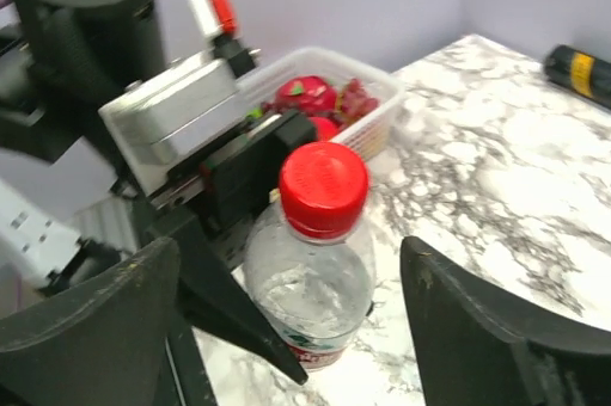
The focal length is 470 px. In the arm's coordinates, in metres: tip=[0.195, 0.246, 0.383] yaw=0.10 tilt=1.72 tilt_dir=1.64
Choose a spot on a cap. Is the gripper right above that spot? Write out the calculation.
Cap: at (323, 177)
Where the gripper would land: below the image
Gap right in the image: about 0.014 m
Gap up in the image: about 0.022 m
Image right, in the arm's axes = (cos(yaw), sin(yaw)) = (cos(0.10), sin(0.10)) = (0.995, 0.100)
Image up, in the arm's axes = (-sin(yaw), cos(yaw)) = (-0.100, 0.995)
Move = gap right * image right + gap up * image up = 0.014 * (0.995, 0.100) + 0.022 * (-0.100, 0.995) = (0.012, 0.023) m
New position = tip + move = (0.195, 0.246) + (0.012, 0.023) = (0.207, 0.269) m
Distance to move = sqrt(0.012^2 + 0.023^2) = 0.026 m
Lined up (within 0.02 m)? 0.026 >= 0.02, so no
